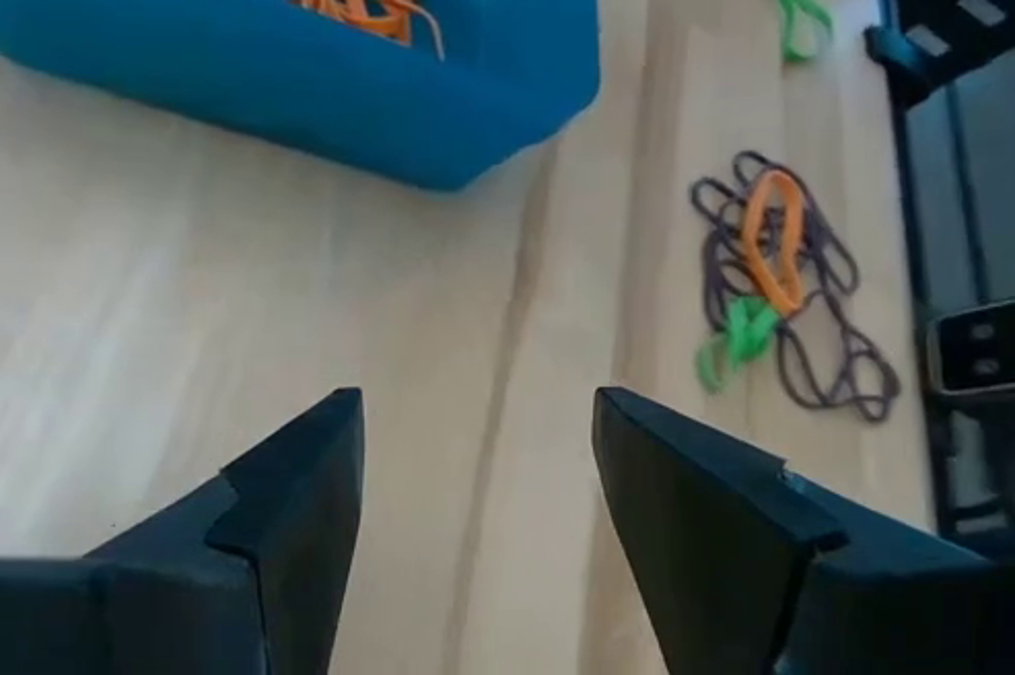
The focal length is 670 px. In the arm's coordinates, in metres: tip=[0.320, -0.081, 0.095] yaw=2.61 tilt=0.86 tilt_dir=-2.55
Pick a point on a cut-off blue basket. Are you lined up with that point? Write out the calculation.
Cut-off blue basket: pixel (93, 7)
Going straight down, the gripper lands at: (301, 499)
Error right in the picture ≈ -0.076 m
Error up in the picture ≈ 0.113 m
Picture right, in the arm's axes = (cos(yaw), sin(yaw)) = (cos(2.61), sin(2.61)) = (-0.862, 0.507)
Picture up, in the arm's axes = (-sin(yaw), cos(yaw)) = (-0.507, -0.862)
Move = error right × picture right + error up × picture up = -0.076 × (-0.862, 0.507) + 0.113 × (-0.507, -0.862) = (0.008, -0.136) m
Goal = tip + move = (0.320, -0.081) + (0.008, -0.136) = (0.328, -0.217) m
Length of the move = √(0.008² + (-0.136)²) = 0.136 m
Lined up (within 0.02 m)? 0.136 ≥ 0.02, so no
